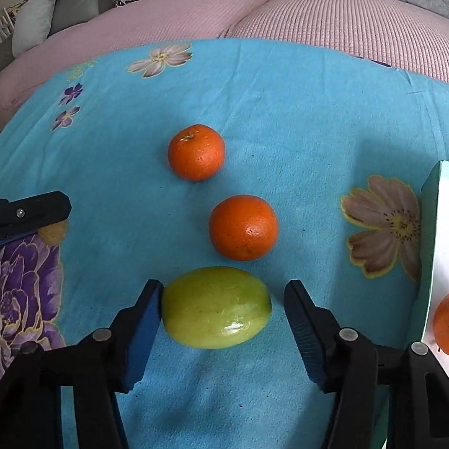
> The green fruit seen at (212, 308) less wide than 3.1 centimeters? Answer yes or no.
No
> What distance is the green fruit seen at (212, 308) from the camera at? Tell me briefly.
The green fruit seen at (212, 308) lies at roughly 4.0 inches from the camera.
